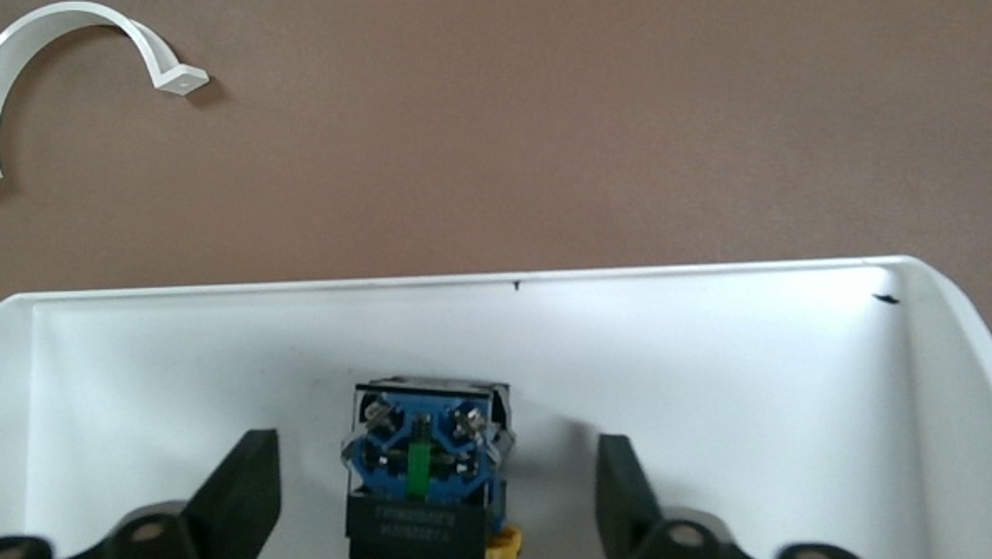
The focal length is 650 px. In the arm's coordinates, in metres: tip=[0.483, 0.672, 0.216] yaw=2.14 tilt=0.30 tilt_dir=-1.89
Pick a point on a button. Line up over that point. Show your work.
Button: at (427, 477)
Spot straight below the gripper: (443, 455)
Offset right in the picture ≈ 0.001 m
Offset up in the picture ≈ -0.001 m
Picture right, in the arm's axes = (cos(yaw), sin(yaw)) = (cos(2.14), sin(2.14)) = (-0.539, 0.842)
Picture up, in the arm's axes = (-sin(yaw), cos(yaw)) = (-0.842, -0.539)
Move = offset right × picture right + offset up × picture up = 0.001 × (-0.539, 0.842) + (-0.001) × (-0.842, -0.539) = (0.000, 0.001) m
Target = tip + move = (0.483, 0.672) + (0.000, 0.001) = (0.483, 0.673) m
Length of the move = √(0.000² + 0.001²) = 0.001 m
Already lined up (within 0.02 m)? 0.001 < 0.02, so yes
